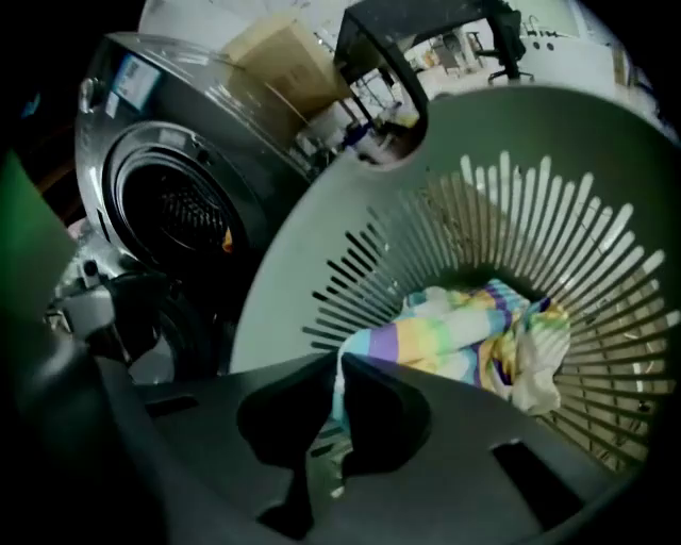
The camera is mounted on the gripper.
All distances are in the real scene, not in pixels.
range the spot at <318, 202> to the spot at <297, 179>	0.124 meters
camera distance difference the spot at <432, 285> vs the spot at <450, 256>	0.052 meters
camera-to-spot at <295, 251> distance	0.159 meters
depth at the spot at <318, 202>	0.157 meters
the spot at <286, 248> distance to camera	0.153 meters
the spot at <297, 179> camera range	0.235 meters
